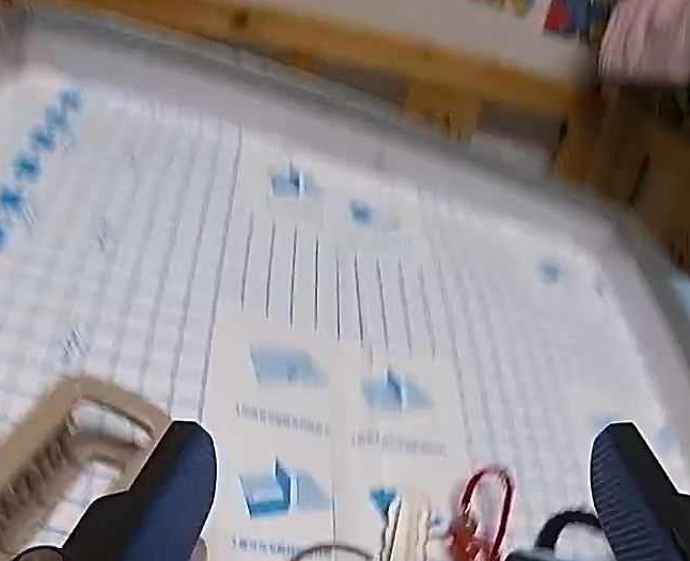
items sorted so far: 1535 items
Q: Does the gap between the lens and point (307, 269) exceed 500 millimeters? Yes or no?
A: No
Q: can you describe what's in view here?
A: a gripper with two dark fingers is over a white surface printed with grid lines and blue diagrams. a beige object with an opening sits at the left, and a few small things, including a red loop, are near the bottom. there's a pale raised edge around the surface and some wooden framing behind it.
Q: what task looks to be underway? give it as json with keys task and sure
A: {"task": "possibly picking up or sorting small items on a printed white surface", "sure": false}
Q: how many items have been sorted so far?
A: 1535 items
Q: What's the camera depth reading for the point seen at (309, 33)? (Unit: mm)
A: 913 millimeters
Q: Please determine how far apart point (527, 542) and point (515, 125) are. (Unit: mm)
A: 889 millimeters
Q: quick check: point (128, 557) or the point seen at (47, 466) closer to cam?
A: Point (128, 557)
